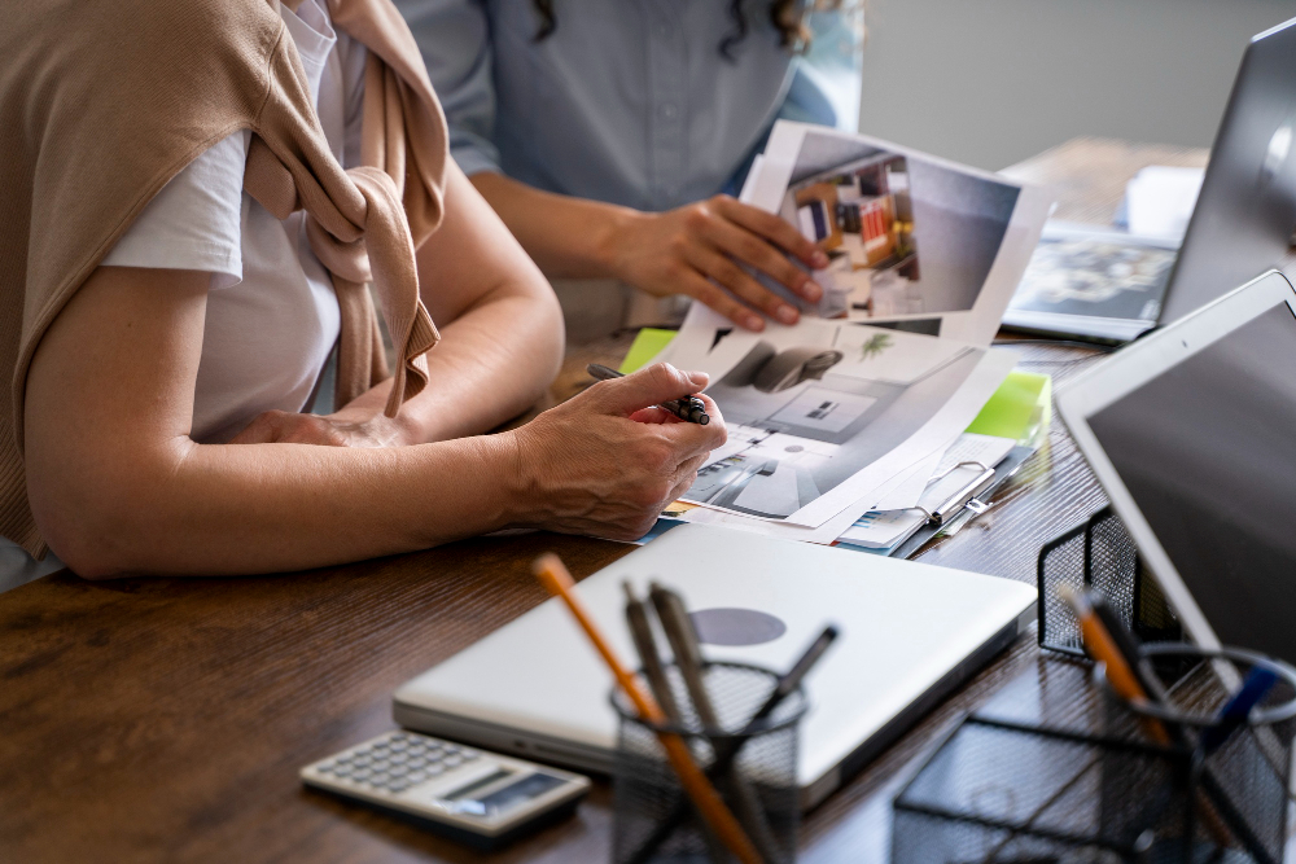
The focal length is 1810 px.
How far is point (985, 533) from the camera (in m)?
1.24
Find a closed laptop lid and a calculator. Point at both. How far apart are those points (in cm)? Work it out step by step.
Closed laptop lid: pixel (738, 608), depth ≈ 105.9 cm
Calculator: pixel (449, 788), depth ≈ 91.8 cm
Gap in the image plane ≈ 17.2 cm
Depth gap = 105.9 − 91.8 = 14.1 cm
Straight-line distance = √(gap in the image plane² + depth gap²) = √(17.2² + 14.1²) = 22.2 cm
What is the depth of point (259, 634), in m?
1.11
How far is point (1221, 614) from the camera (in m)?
0.96
